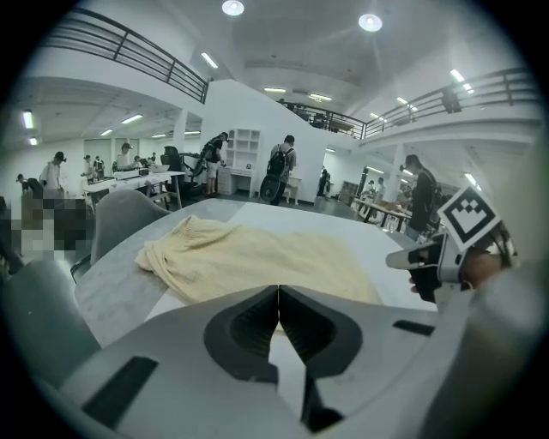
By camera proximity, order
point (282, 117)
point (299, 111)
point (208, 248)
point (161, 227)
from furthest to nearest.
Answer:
1. point (299, 111)
2. point (282, 117)
3. point (161, 227)
4. point (208, 248)

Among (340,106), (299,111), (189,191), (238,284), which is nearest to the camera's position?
(238,284)

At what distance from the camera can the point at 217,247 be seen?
0.871 feet

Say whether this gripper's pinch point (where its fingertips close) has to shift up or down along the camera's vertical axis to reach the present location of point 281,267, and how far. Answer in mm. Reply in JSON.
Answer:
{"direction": "down", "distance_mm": 48}

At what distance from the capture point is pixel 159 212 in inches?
21.45

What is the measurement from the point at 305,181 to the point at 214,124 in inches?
131.66

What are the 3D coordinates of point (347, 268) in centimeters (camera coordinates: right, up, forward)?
(17.1, -12.3, 28.2)

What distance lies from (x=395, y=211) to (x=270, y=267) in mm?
2183

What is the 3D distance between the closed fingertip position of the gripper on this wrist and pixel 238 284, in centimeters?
13.0

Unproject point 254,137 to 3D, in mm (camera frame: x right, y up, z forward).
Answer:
(-664, 2301, 3281)

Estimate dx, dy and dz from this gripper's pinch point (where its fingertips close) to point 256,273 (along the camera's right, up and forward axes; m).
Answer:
(-0.049, -0.049, 0.121)

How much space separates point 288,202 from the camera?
3.69 metres

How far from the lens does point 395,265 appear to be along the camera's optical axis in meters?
0.17

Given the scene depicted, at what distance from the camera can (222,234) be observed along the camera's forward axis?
0.29 meters

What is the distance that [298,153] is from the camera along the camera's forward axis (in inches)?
137.18

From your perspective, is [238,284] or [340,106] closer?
[238,284]

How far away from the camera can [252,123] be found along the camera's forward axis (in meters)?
3.18

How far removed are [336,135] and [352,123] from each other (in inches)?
40.49

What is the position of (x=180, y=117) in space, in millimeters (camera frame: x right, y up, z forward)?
(-2632, 2737, 2464)

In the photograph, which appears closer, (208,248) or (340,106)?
(208,248)

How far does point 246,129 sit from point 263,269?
404.7 centimetres

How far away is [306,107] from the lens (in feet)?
13.84

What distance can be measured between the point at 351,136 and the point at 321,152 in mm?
2272

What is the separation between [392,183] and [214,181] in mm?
4751

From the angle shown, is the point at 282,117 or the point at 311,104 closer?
the point at 282,117

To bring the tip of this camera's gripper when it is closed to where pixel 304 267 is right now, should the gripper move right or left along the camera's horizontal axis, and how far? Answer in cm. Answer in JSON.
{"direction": "right", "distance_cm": 4.9}

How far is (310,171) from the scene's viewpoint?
365.5 centimetres
